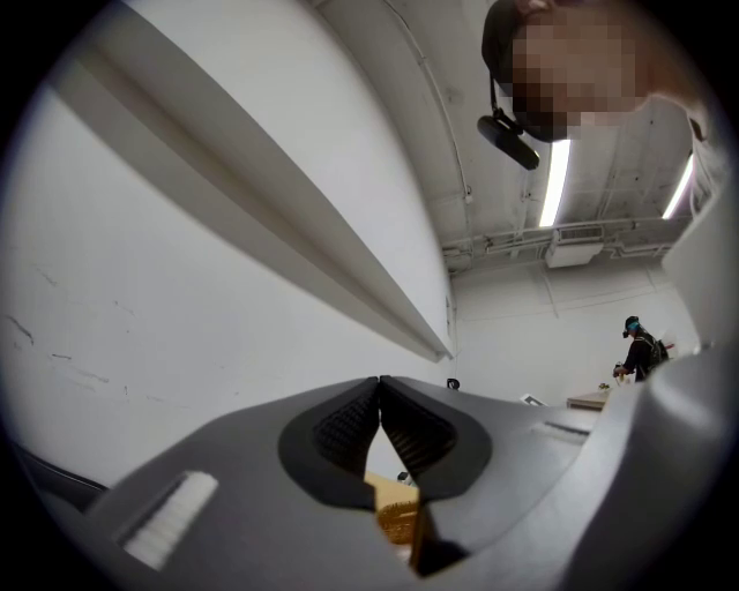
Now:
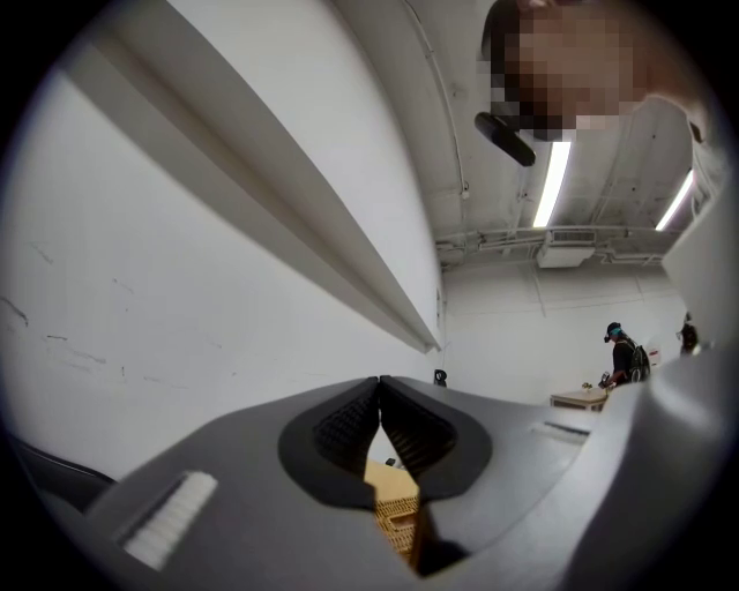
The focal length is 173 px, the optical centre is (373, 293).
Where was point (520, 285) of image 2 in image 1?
[530, 287]
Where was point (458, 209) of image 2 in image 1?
[463, 214]
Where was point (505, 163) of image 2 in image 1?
[507, 164]
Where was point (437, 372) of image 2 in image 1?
[449, 381]
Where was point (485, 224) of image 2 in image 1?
[491, 227]
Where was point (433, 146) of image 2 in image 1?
[433, 152]
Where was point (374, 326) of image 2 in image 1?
[382, 337]
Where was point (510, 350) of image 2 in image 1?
[524, 354]
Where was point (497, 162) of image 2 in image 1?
[498, 163]
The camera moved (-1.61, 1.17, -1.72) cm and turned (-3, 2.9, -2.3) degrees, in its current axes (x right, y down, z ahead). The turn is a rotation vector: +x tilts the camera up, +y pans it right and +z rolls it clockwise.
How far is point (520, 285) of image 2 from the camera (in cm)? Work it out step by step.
Match in image 1: (530, 287)
Lens distortion: too large to triangulate
Depth: about 265.1 cm
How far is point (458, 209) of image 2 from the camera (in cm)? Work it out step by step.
Match in image 1: (463, 214)
Lens distortion: too large to triangulate
Depth: about 205.6 cm
